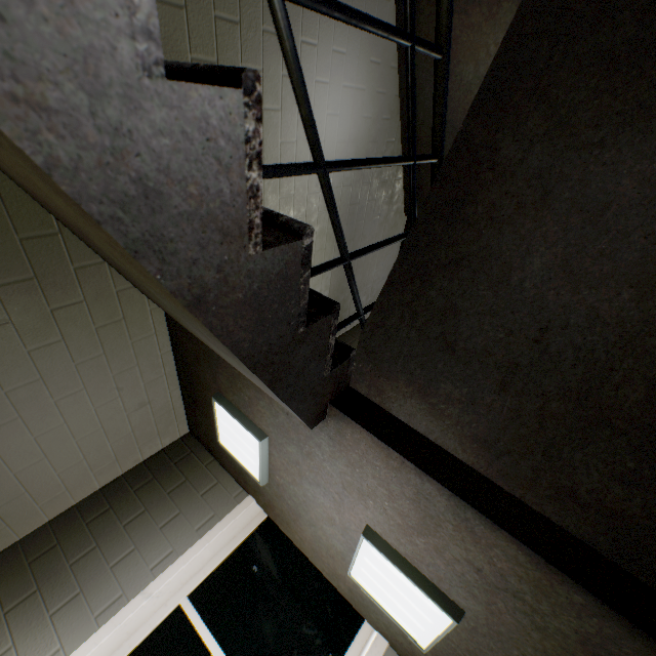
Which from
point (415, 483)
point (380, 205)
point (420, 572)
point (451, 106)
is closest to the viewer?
point (415, 483)

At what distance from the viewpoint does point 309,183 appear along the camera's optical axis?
2.86m

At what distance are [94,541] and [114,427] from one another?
767 mm

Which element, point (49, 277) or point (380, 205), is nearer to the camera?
point (49, 277)

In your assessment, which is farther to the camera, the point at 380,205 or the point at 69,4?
the point at 380,205

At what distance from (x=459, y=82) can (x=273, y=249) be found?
10.2 feet

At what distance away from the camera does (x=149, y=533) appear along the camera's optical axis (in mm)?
2373

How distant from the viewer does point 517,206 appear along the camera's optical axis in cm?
113

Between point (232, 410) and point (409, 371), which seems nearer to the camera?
point (409, 371)

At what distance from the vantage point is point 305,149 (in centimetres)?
266

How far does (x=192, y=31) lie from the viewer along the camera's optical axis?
1725 mm

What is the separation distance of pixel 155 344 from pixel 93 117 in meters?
2.22

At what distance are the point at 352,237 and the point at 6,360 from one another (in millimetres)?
3068

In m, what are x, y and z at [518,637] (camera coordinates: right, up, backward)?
(0.72, -1.17, -1.24)

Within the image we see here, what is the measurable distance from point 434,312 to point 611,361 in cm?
54

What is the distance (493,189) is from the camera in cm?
117

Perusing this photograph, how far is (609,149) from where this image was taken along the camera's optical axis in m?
1.01

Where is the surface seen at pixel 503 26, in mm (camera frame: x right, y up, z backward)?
(1275, 2189, -2379)

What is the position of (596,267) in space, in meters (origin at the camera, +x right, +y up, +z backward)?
(0.82, 0.19, -1.01)

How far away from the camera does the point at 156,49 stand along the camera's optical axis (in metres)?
0.45

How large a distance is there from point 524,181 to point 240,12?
1886mm

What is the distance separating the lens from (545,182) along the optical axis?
1.09 metres

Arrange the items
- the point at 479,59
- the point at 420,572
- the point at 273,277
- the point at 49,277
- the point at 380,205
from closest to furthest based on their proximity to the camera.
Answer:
the point at 273,277, the point at 420,572, the point at 49,277, the point at 479,59, the point at 380,205
